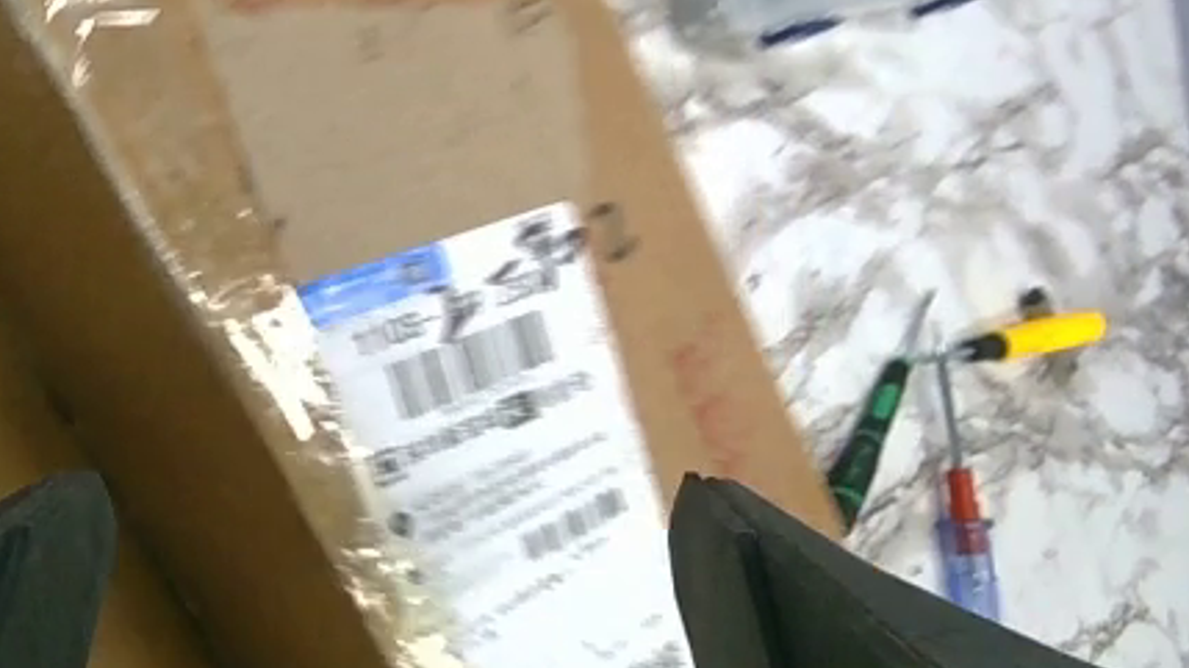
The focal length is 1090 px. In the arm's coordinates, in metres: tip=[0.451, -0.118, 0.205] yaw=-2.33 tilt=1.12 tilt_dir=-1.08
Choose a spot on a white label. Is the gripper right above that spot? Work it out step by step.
White label: pixel (464, 345)
Where the gripper would land: (50, 519)
Offset right in the image ≈ 0.055 m
Offset up in the image ≈ 0.035 m
Image right, in the arm's axes = (cos(yaw), sin(yaw)) = (cos(-2.33), sin(-2.33)) = (-0.688, -0.725)
Image up, in the arm's axes = (-sin(yaw), cos(yaw)) = (0.725, -0.688)
Move = offset right × image right + offset up × image up = 0.055 × (-0.688, -0.725) + 0.035 × (0.725, -0.688) = (-0.012, -0.064) m
Goal = tip + move = (0.451, -0.118) + (-0.012, -0.064) = (0.439, -0.182) m
Length of the move = √((-0.012)² + (-0.064)²) = 0.065 m
Lined up (within 0.02 m)? 0.065 ≥ 0.02, so no
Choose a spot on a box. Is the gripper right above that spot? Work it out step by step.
Box: pixel (267, 34)
Where the gripper would land: (50, 519)
Offset right in the image ≈ 0.007 m
Offset up in the image ≈ 0.095 m
Image right, in the arm's axes = (cos(yaw), sin(yaw)) = (cos(-2.33), sin(-2.33)) = (-0.688, -0.725)
Image up, in the arm's axes = (-sin(yaw), cos(yaw)) = (0.725, -0.688)
Move = offset right × image right + offset up × image up = 0.007 × (-0.688, -0.725) + 0.095 × (0.725, -0.688) = (0.064, -0.070) m
Goal = tip + move = (0.451, -0.118) + (0.064, -0.070) = (0.515, -0.188) m
Length of the move = √(0.064² + (-0.070)²) = 0.095 m
Lined up (within 0.02 m)? 0.095 ≥ 0.02, so no
